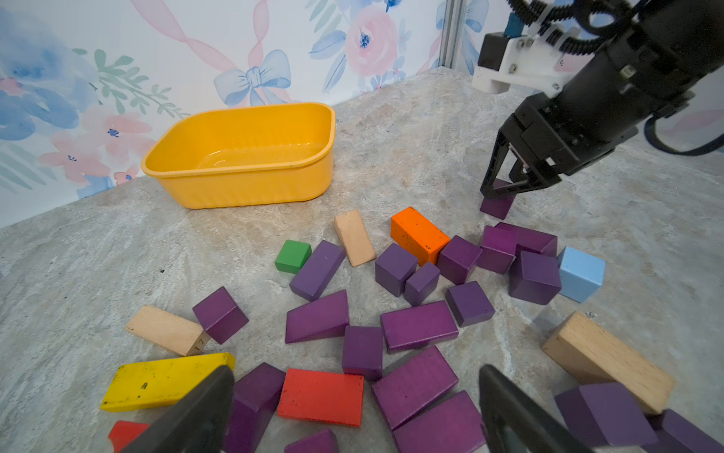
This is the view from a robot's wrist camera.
Prompt: Which is at less depth: the point at 227,248 or the point at 358,33?
Response: the point at 227,248

Prompt: please estimate depth for the point at 165,37
No need to be exact.
Response: 0.38 metres

Prompt: Looking at this photo, is the point at 194,93 farther from the camera than the point at 541,224?
Response: yes

Prompt: What's the camera's distance to the point at 633,379? No need to be exact.
Response: 0.17 metres

